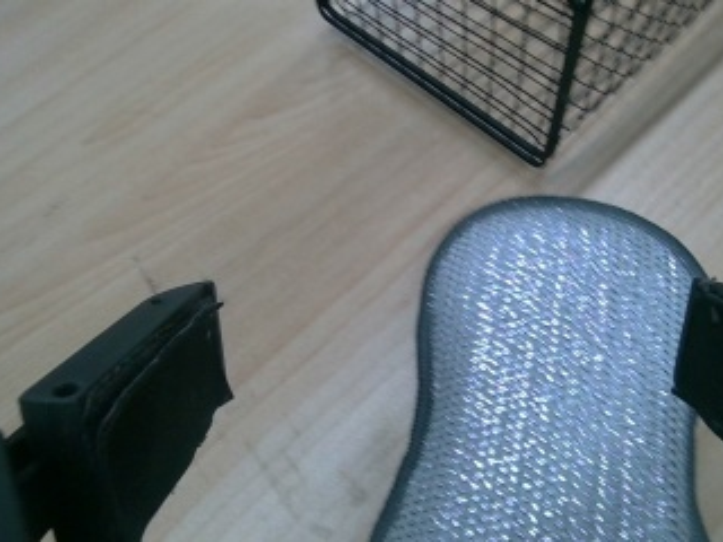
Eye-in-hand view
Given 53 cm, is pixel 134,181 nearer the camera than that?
Yes.

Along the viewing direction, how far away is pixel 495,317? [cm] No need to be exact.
16 cm.

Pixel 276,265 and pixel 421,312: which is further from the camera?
Pixel 276,265.

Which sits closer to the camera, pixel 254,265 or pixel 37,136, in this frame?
Pixel 254,265.

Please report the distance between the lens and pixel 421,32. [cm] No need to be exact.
24 cm.

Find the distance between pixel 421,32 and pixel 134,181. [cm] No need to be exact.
16 cm.

